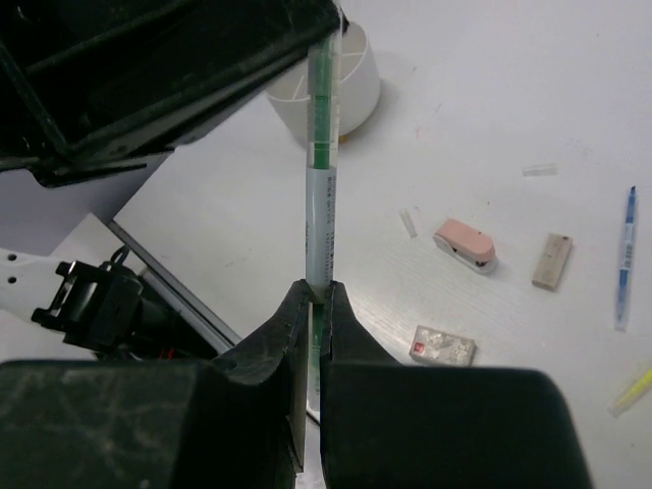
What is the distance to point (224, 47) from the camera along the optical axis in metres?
0.108

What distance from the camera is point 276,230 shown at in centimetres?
51.7

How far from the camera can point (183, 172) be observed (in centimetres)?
63.8

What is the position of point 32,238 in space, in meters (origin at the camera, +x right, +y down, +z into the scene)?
(-0.470, -0.004, 0.613)

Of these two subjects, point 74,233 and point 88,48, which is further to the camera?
point 74,233

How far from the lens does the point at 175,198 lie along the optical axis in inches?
24.29

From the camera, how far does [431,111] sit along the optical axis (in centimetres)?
52.2

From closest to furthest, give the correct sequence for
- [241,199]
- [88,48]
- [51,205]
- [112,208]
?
[88,48]
[241,199]
[51,205]
[112,208]

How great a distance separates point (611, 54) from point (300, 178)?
1.334 feet

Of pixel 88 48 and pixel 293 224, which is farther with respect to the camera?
pixel 293 224

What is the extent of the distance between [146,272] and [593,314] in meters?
0.538

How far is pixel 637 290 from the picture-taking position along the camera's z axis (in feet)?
1.137

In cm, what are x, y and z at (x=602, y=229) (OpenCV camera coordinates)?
(25.7, -1.1, 38.0)

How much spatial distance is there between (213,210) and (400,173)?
27.1cm

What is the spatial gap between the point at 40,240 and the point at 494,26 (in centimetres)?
75.4

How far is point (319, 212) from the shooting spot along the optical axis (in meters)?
0.129

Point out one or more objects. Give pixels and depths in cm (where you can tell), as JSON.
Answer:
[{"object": "clear-wrapped eraser", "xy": [444, 346]}, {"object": "tan eraser", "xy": [551, 261], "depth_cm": 37.3}, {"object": "blue pen", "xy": [627, 256], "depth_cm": 35.7}, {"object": "pink eraser", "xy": [466, 245], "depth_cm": 38.3}, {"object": "tub", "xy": [359, 76], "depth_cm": 47.8}]

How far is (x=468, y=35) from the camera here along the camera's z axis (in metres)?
0.564
